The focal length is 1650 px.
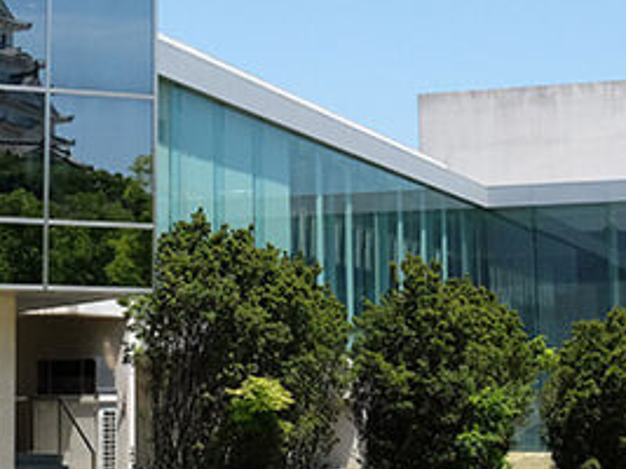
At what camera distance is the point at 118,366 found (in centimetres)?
2985

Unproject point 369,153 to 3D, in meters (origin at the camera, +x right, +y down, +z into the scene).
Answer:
(1.29, -1.87, 38.08)

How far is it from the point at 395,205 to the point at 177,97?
36.0ft

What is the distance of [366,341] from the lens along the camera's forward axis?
31.0 m

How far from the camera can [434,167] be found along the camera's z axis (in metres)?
41.8

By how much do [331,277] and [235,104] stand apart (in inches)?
243

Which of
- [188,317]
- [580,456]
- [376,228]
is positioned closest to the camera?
[188,317]

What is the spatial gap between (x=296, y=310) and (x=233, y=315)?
1438mm

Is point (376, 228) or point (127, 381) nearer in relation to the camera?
point (127, 381)

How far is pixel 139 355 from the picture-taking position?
27954 millimetres

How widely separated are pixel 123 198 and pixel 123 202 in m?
0.07

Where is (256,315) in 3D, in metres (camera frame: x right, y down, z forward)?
(-0.92, 1.31, 27.08)

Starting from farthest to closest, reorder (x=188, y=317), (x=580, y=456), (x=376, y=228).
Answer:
(x=376, y=228) → (x=580, y=456) → (x=188, y=317)

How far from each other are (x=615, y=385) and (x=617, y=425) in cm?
79

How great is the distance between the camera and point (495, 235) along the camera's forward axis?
45.5 metres

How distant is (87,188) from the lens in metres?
24.0

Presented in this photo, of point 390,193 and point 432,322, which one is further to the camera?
point 390,193

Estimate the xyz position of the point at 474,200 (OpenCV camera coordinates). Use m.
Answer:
(4.32, -0.92, 44.48)

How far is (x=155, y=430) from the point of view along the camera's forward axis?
27.8 metres

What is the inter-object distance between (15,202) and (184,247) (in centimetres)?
495

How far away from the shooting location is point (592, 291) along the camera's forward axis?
44.3 meters

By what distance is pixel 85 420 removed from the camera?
30.1 m

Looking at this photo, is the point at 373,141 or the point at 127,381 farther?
the point at 373,141
